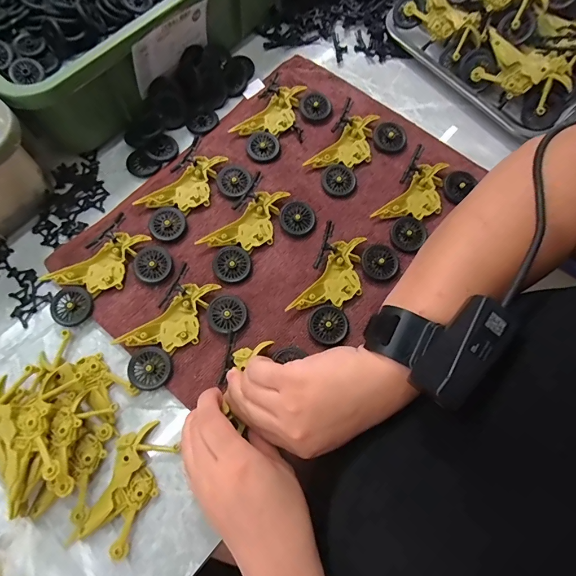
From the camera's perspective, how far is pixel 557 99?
41.8 centimetres

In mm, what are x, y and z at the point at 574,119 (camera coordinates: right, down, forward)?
(333, -196, 439)

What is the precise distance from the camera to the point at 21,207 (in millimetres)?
369

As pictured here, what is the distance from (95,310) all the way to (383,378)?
0.271m

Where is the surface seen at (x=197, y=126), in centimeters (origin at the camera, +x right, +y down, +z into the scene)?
(-10.7, -19.0, 43.3)

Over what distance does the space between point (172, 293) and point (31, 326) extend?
0.141 meters

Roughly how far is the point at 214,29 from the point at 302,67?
0.117 m

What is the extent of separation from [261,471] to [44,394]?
198 mm

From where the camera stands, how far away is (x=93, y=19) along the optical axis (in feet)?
1.488

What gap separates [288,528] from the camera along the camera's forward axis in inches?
9.34

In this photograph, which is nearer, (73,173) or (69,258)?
(69,258)

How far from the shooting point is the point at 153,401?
33.0cm

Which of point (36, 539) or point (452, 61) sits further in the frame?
point (452, 61)

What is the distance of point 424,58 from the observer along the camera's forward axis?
457 millimetres

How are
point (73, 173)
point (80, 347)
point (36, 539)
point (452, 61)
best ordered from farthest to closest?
point (452, 61)
point (73, 173)
point (80, 347)
point (36, 539)

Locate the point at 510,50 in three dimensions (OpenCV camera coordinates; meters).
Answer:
(0.246, -0.262, 0.417)

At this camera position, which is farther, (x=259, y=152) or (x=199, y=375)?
(x=259, y=152)

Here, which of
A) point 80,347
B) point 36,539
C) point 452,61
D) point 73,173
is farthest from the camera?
point 452,61

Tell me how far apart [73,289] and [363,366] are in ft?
0.914

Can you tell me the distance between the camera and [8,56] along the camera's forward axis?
42.9cm

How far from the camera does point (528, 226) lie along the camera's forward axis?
0.242 meters

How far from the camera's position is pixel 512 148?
43.6cm

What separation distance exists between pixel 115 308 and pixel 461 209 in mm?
314
